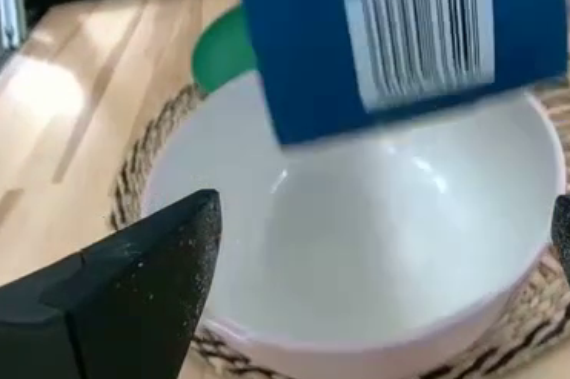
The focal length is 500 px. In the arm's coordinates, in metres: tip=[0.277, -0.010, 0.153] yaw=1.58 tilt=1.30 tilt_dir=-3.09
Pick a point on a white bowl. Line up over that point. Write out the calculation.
White bowl: pixel (369, 232)
Going straight down, the gripper lands: below the picture
Gap right in the picture ≈ -0.016 m
Gap up in the picture ≈ 0.109 m
Picture right, in the arm's axes = (cos(yaw), sin(yaw)) = (cos(1.58), sin(1.58)) = (-0.009, 1.000)
Picture up, in the arm's axes = (-sin(yaw), cos(yaw)) = (-1.000, -0.009)
Move = gap right × picture right + gap up × picture up = -0.016 × (-0.009, 1.000) + 0.109 × (-1.000, -0.009) = (-0.109, -0.017) m
Goal = tip + move = (0.277, -0.010) + (-0.109, -0.017) = (0.168, -0.027) m
Distance to move = √((-0.109)² + (-0.017)²) = 0.110 m
Lined up to begin with (within 0.02 m)? 0.110 ≥ 0.02, so no
